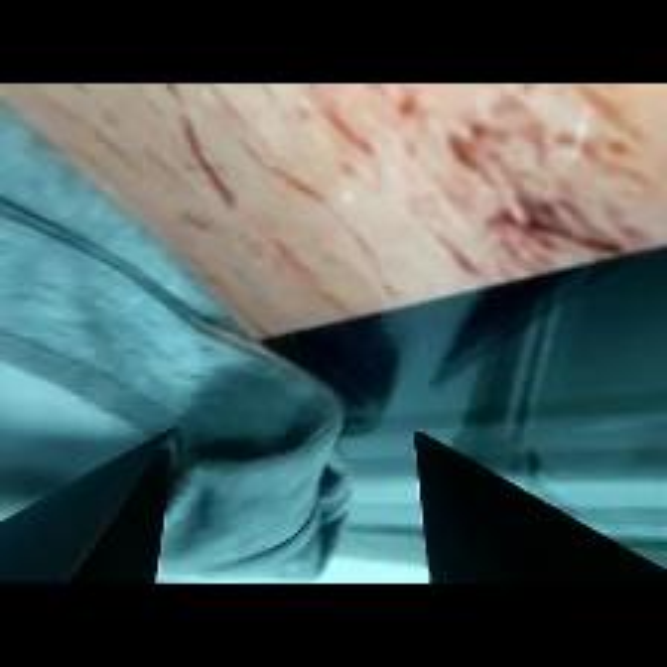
What depth does the camera see the spot at (248, 513) at?
=> about 143 mm
